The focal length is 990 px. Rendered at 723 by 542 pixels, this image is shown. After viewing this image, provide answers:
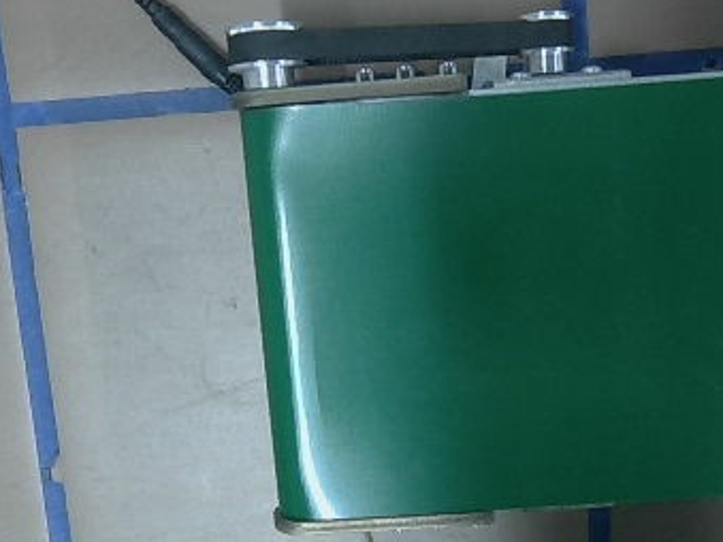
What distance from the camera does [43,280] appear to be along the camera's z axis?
429 mm

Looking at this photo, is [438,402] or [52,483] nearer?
[438,402]

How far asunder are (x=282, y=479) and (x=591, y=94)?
17.5 cm

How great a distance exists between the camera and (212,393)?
0.431m

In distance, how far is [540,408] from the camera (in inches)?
13.74

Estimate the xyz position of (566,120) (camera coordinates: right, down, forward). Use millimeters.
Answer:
(70, -51, 338)

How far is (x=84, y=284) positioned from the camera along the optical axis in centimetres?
42.8

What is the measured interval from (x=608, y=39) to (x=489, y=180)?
0.338ft

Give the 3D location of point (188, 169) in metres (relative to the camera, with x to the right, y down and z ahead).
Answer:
(-0.072, -0.042, 0.419)

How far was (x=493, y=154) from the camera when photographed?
34.0cm

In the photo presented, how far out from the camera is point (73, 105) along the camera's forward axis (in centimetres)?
41.9

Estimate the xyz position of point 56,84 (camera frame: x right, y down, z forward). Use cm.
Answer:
(-12.6, -7.7, 41.8)

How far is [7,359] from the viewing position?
434mm

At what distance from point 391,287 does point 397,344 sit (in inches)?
0.82

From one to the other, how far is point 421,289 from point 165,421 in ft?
0.491

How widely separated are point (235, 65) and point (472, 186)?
3.59 inches

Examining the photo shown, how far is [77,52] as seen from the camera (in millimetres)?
416

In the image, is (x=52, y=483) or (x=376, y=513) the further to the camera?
(x=52, y=483)

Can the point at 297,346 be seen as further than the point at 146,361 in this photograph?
No

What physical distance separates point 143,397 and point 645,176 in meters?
0.231

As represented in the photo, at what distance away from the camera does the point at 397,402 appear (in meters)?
0.352
